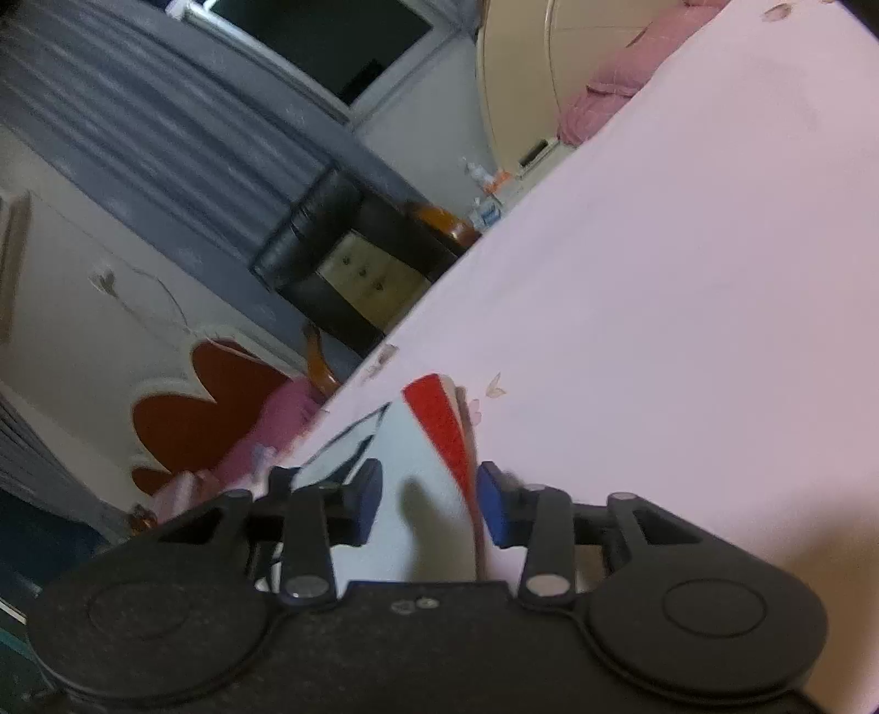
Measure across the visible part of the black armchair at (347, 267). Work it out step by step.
Actual size ≈ 43.3 cm
Opposite edges: (308, 317), (396, 207)
Size in the image = √((396 - 308)² + (317 - 207)²) = 141 px
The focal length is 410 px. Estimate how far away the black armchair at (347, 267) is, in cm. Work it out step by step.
Depth = focal length × actual size / size in the image = 410 × 43.3 / 141 = 125.9 cm
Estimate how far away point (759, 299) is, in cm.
10.9
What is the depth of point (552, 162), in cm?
113.7
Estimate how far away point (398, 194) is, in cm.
119.9
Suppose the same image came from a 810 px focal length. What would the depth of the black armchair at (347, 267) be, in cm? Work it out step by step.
Depth = focal length × actual size / size in the image = 810 × 43.3 / 141 = 248.7 cm
